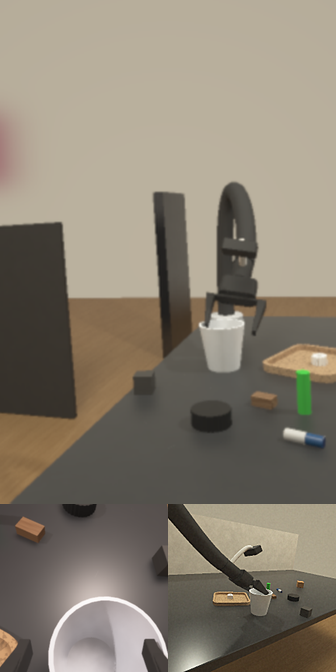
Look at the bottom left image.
Comparing the cup at (103, 654) with point (164, 623), the object at greater depth is point (164, 623).
Weighing point (86, 570) against point (121, 642) for camera distance, the nearer is point (121, 642).
Point (156, 556) sits twenty-seven centimetres from the camera.
